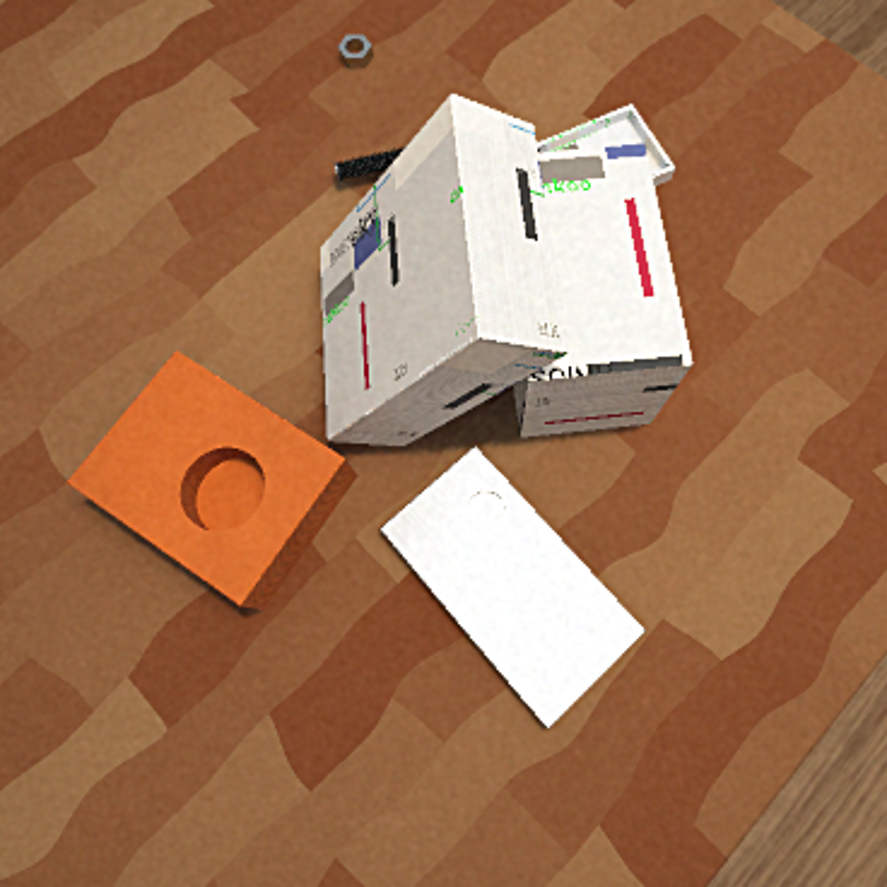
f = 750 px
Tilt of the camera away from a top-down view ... 15 degrees
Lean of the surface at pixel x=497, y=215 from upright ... 55 degrees
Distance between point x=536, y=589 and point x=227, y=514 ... 0.134 m
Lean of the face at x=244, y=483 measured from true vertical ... 90 degrees
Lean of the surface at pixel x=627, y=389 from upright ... 0 degrees
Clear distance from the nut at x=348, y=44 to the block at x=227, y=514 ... 0.190 m
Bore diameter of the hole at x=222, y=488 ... 0.034 m
